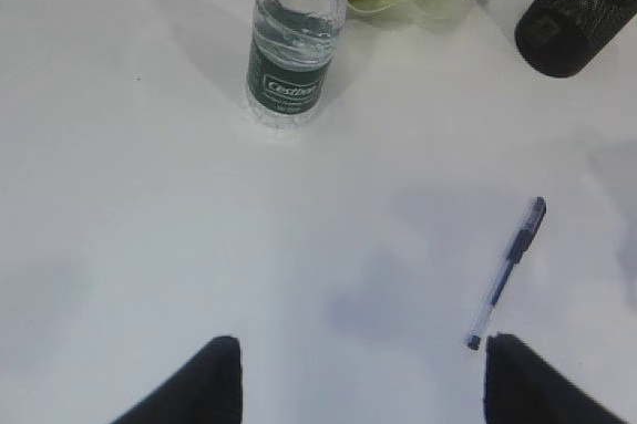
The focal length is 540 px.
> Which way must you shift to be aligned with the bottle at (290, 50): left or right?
Left, no doubt.
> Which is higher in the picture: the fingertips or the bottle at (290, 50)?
In the picture, the bottle at (290, 50) appears higher than the fingertips.
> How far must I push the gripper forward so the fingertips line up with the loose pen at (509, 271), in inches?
That'd be 11.8 in.
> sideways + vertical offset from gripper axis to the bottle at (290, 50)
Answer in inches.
The gripper should go 1.8 in left and 2.2 in up.
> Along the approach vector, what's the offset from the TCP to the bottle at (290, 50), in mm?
Estimated 269 mm.
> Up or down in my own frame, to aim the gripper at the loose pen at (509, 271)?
Move down.
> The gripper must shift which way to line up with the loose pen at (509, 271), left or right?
Going by the photo, right.
